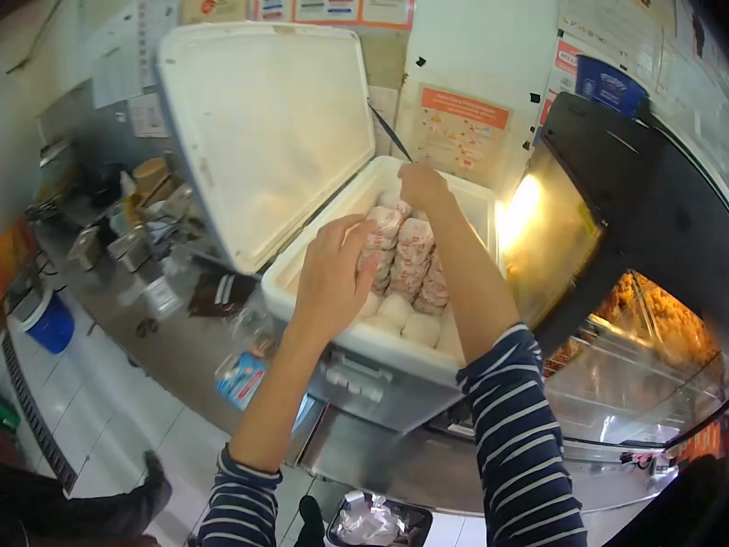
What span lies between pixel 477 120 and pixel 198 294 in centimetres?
84.7

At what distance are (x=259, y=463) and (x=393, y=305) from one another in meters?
0.43

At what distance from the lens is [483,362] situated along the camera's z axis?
0.744ft

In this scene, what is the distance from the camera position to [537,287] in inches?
16.41

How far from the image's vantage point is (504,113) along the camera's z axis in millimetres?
505

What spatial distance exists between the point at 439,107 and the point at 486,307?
501 mm

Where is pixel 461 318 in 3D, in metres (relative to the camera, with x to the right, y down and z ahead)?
(0.100, 0.045, 0.274)

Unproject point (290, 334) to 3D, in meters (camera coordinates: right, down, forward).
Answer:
(-0.073, 0.062, 0.271)

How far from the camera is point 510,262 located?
1.408 feet

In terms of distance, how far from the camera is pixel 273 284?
13.36 inches

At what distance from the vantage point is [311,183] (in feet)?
1.43

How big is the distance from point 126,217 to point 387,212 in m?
0.89

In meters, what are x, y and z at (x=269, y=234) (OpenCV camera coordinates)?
(-0.128, -0.052, 0.363)

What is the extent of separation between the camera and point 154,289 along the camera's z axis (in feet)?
2.20

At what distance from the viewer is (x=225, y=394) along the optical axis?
0.52 meters

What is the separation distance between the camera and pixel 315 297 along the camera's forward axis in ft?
0.91

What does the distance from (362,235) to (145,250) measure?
0.82m

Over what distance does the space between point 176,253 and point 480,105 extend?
100.0cm
